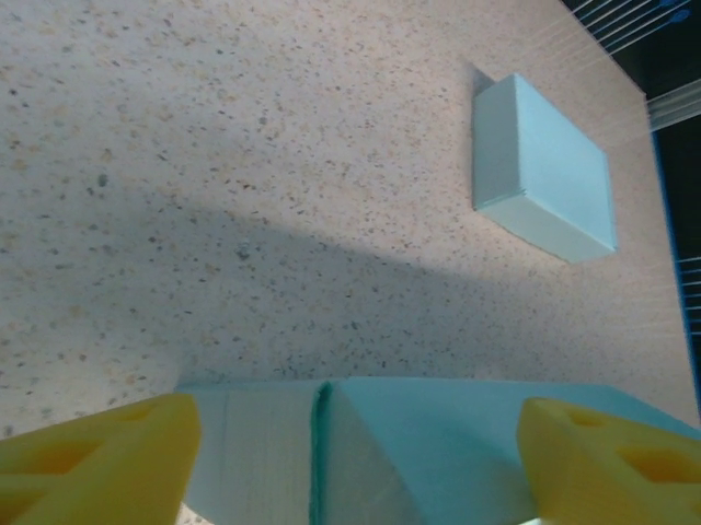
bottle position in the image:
Not visible.
